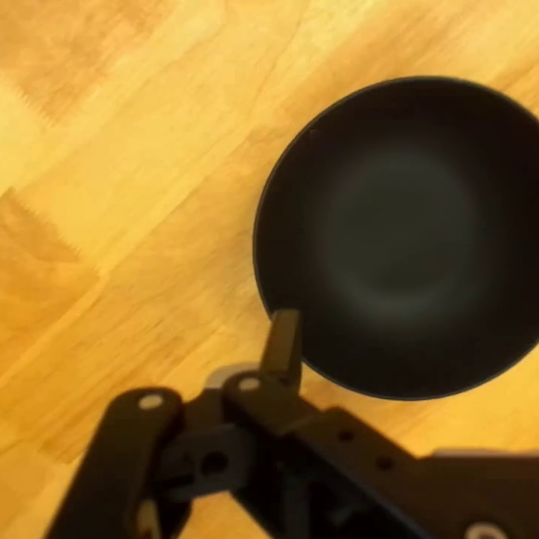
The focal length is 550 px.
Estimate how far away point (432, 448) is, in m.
0.412
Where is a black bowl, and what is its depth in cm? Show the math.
Location: (418, 234)
Edge pixels: (324, 111), (515, 362)
Apparent size = sqrt((515 - 324)**2 + (362 - 111)**2) = 315 px
True size ~ 18.6 cm
Depth = focal length * true size / apparent size = 550 * 18.6 / 315 = 32.5 cm
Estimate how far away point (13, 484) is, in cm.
39.7
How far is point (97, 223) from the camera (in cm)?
34.9
